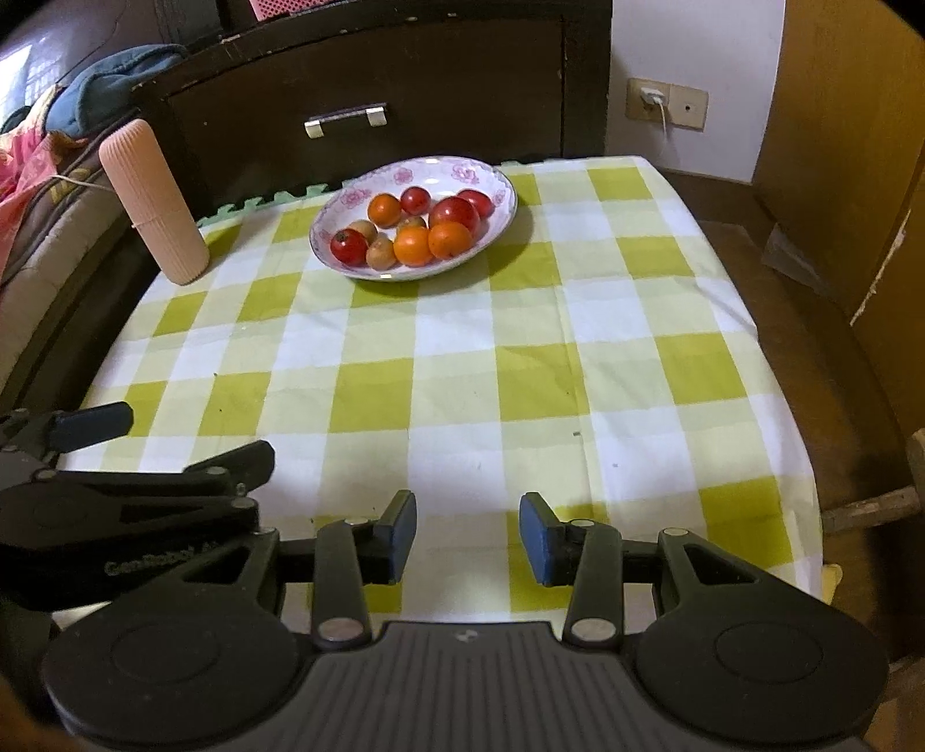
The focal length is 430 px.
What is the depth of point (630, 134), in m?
0.701
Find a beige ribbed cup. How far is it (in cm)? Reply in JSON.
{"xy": [133, 160], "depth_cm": 25.3}
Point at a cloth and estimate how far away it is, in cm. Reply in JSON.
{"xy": [589, 364], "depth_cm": 27.7}
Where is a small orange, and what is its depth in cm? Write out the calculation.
Pixel: (451, 239)
Opposite edges: (429, 248), (468, 230)
Apparent size = sqrt((468 - 429)^2 + (248 - 230)^2) = 43 px
Actual size: about 3.2 cm
Distance from the camera = focal length * actual size / apparent size = 430 * 3.2 / 43 = 32.0 cm
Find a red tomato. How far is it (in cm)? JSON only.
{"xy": [451, 210], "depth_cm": 31.6}
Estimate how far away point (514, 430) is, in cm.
25.9
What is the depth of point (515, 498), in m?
0.237
